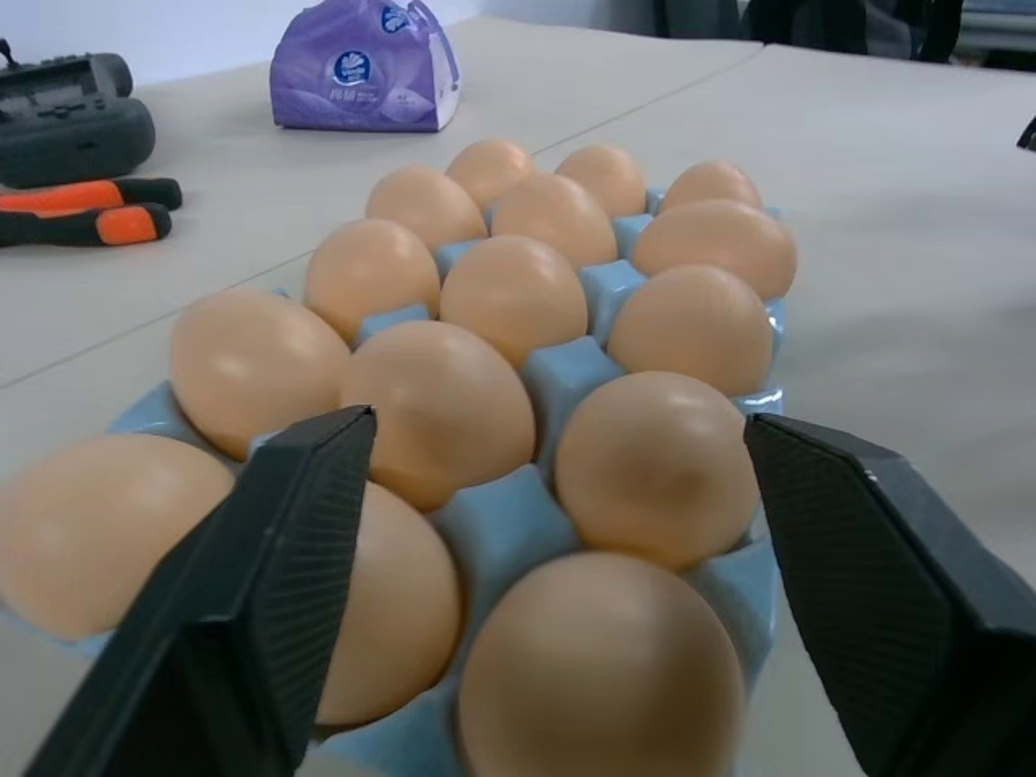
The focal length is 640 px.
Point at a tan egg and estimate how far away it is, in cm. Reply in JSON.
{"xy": [602, 672], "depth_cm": 8.8}
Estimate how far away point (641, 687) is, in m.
0.09
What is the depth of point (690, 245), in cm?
19.8
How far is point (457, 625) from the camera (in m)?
0.11
